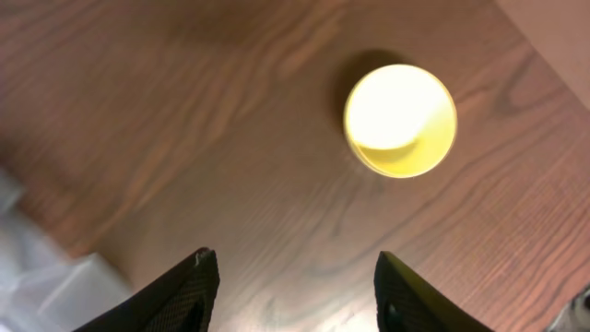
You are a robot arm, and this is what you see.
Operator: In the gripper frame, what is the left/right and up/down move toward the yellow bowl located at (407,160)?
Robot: 13.3 centimetres right and 7.0 centimetres down
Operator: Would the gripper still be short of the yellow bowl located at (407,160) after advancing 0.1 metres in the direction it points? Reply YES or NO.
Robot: YES
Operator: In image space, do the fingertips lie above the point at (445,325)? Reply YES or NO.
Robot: YES
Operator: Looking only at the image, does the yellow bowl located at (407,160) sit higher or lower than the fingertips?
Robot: higher
